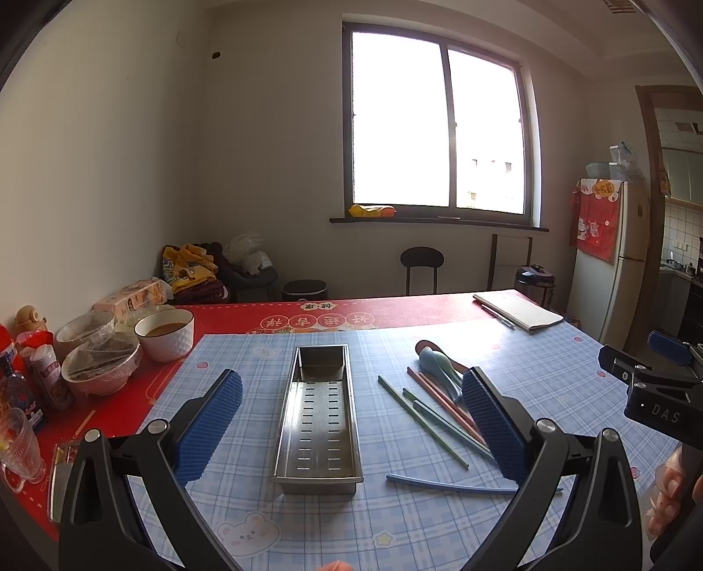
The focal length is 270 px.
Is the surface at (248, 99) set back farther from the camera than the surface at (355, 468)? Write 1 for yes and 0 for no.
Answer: 1
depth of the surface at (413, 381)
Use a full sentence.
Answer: The picture puts the surface at (413, 381) at a depth of 17.3 inches.
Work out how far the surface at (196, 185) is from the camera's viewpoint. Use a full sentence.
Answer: The scene depth at the surface at (196, 185) is 50.9 inches.
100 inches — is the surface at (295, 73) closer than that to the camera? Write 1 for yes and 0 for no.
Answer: 1
